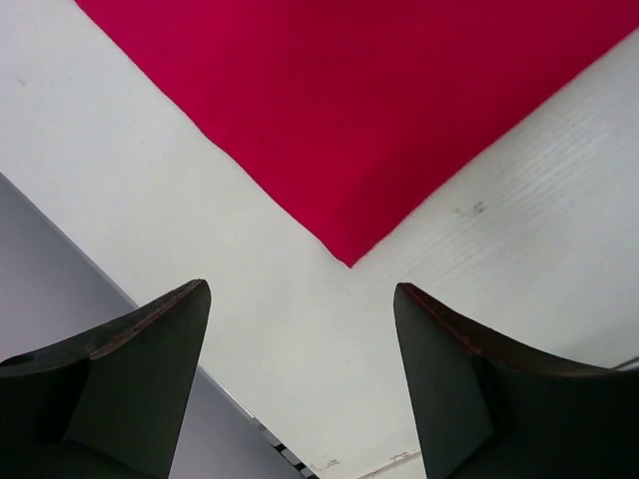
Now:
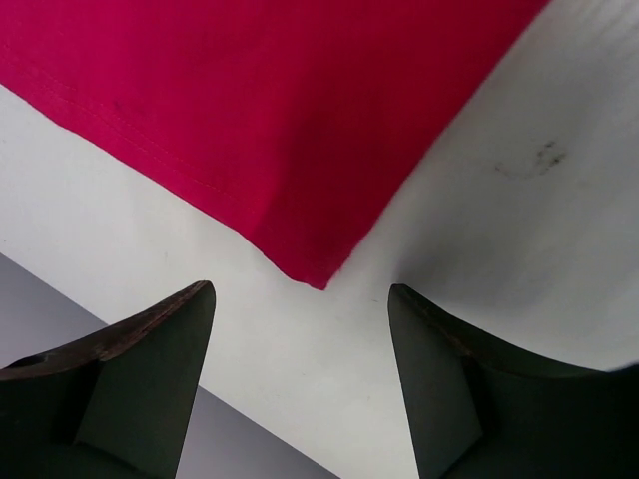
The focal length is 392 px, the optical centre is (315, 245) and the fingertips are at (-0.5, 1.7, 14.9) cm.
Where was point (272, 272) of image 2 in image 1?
[320, 251]
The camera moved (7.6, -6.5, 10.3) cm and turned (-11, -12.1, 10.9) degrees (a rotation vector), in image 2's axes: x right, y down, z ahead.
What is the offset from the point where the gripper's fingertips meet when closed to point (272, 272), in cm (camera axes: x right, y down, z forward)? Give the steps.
Same point in image 1: (320, 251)
Lens distortion: small
Without the rotation = (320, 251) rotated by (11, 12.1, -10.9) degrees = (399, 165)
Disparity in x = 399 - 272 = 127 px
Pixels from centre = 399 - 315 = 84 px
Depth = (focal length · move right - pixels from centre · move ahead) / disparity = (392 · 7.6 - 84 · 10.3) / 127 = (2979.2 - 865.2) / 127 = 2114 / 127 = 16.6 cm
Right of the camera = (x - centre x) · depth / focal length = (272 - 315) · 16.6 / 392 = -1.8 cm
Down from the camera = (y - centre y) · depth / focal length = (272 - 245) · 16.6 / 392 = 1.1 cm
From the fingertips = (right, down, depth) - fingertips = (-1.8, 1.1, 16.6) - (-0.5, 1.7, 14.9) = (-1.3, -0.6, 1.7) cm
If I closed now, would that point be between the fingertips? no
